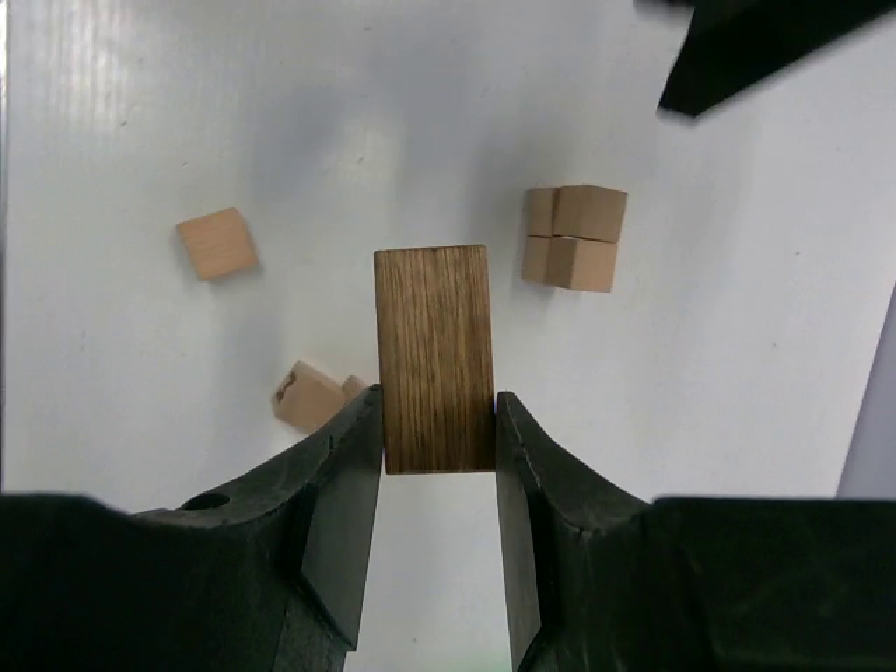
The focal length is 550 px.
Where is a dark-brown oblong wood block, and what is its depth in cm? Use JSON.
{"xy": [434, 315], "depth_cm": 14.4}
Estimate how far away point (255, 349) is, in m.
0.320
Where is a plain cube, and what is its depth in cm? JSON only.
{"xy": [216, 238], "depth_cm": 27.4}
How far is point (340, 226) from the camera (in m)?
0.324
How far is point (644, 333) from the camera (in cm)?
42.6
